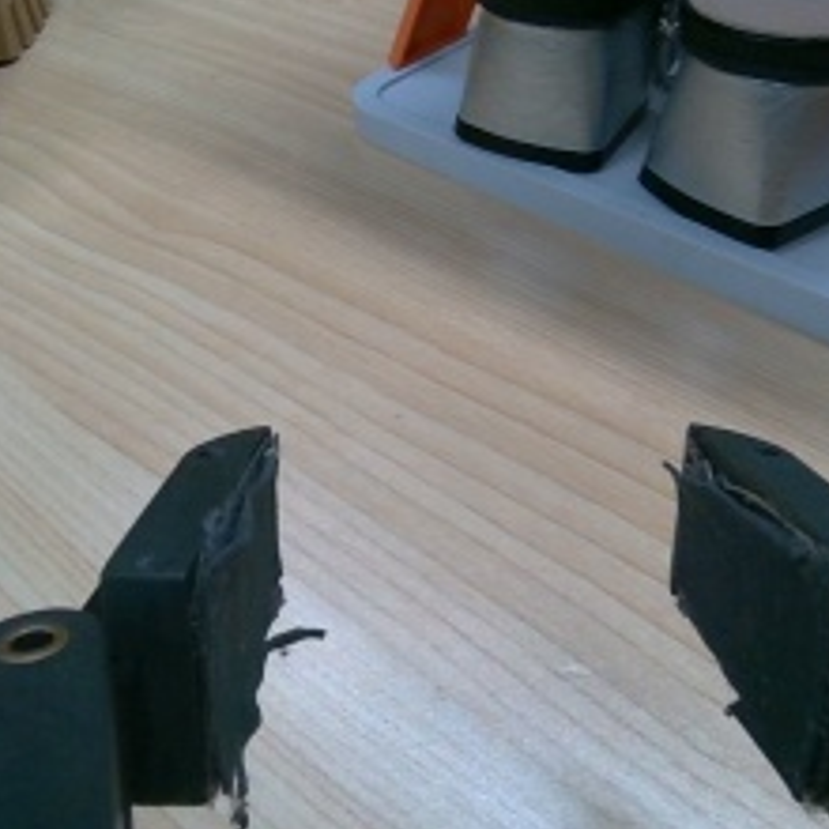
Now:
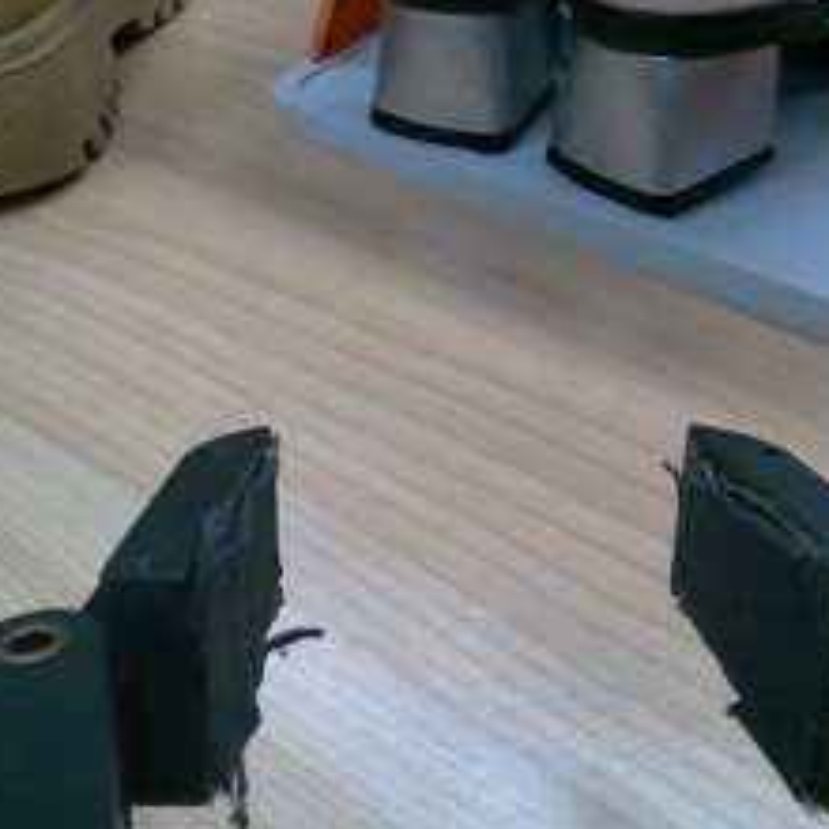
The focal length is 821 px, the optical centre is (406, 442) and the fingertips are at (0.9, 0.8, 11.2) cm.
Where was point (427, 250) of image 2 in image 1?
[512, 271]
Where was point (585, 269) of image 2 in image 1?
[678, 299]
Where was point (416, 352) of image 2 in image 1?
[501, 379]
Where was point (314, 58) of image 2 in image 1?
[395, 64]
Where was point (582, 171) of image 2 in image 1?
[679, 196]
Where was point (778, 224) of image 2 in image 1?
out of view
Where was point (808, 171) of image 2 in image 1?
out of view
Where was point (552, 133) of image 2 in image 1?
[648, 155]
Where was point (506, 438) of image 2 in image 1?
[597, 477]
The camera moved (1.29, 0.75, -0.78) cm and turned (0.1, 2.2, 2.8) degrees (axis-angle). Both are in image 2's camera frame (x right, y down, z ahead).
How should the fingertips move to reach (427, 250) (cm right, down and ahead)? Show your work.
In image 1: (512, 271)
Lens distortion: small
Corrected for the turn = (512, 271) rotated by (-0.1, -2.2, -2.8) degrees = (472, 269)
Parallax in x = 472 - 427 = 45 px
Pixels from centre = 472 - 406 = 66 px
Depth = (focal length × move right - pixels from centre × move ahead) / parallax = (821 × 1.29 - 66 × (-0.78)) / 45 = (1059.09 - (-51.48)) / 45 = 1110.57 / 45 = 24.7 cm
Right of the camera = (x - centre x) × depth / focal length = (427 - 406) × 24.7 / 821 = 0.6 cm
Down from the camera = (y - centre y) × depth / focal length = (250 - 442) × 24.7 / 821 = -5.8 cm
From the fingertips = (right, down, depth) - fingertips = (0.6, -5.8, 24.7) - (0.9, 0.8, 11.2) = (-0.3, -6.6, 13.5) cm
Between the fingers? no
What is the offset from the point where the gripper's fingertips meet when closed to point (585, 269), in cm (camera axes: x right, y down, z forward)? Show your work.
In image 1: (678, 299)
Lens distortion: small
Corrected for the turn = (678, 299) rotated by (-0.1, -2.2, -2.8) degrees = (636, 290)
Parallax in x = 636 - 585 = 51 px
Pixels from centre = 636 - 406 = 230 px
Depth = (focal length × move right - pixels from centre × move ahead) / parallax = (821 × 1.29 - 230 × (-0.78)) / 51 = (1059.09 - (-179.4)) / 51 = 1238.49 / 51 = 24.3 cm
Right of the camera = (x - centre x) × depth / focal length = (585 - 406) × 24.3 / 821 = 5.3 cm
Down from the camera = (y - centre y) × depth / focal length = (269 - 442) × 24.3 / 821 = -5.1 cm
From the fingertips = (right, down, depth) - fingertips = (5.3, -5.1, 24.3) - (0.9, 0.8, 11.2) = (4.4, -5.9, 13.1) cm
Between the fingers? no
